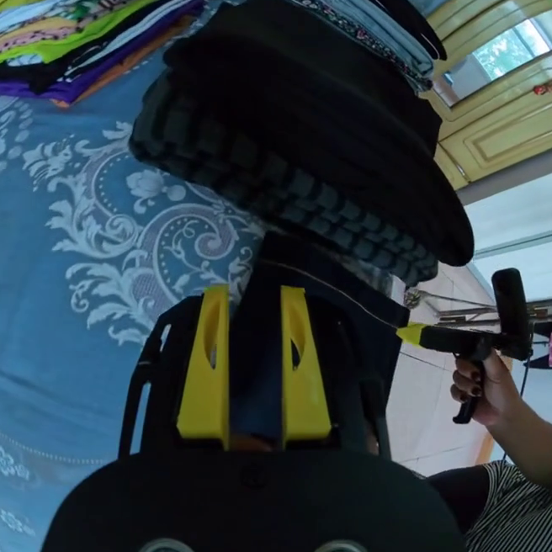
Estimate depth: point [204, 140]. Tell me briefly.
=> I'd estimate 207 mm.
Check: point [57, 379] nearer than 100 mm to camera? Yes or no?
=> No.
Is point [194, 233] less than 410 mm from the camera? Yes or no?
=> Yes.
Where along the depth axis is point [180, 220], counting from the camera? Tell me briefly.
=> 286 mm.
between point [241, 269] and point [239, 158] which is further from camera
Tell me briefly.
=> point [241, 269]
